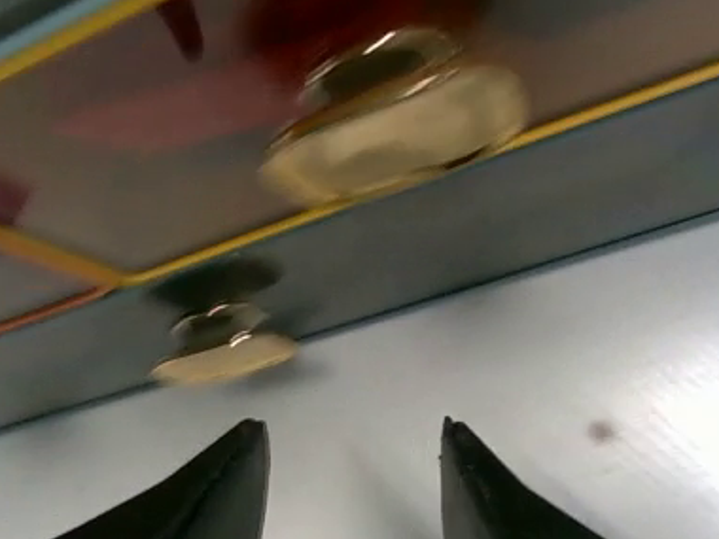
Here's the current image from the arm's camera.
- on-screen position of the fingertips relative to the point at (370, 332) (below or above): Below.
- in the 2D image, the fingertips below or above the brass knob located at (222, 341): Below.
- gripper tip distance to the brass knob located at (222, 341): 2.7in.
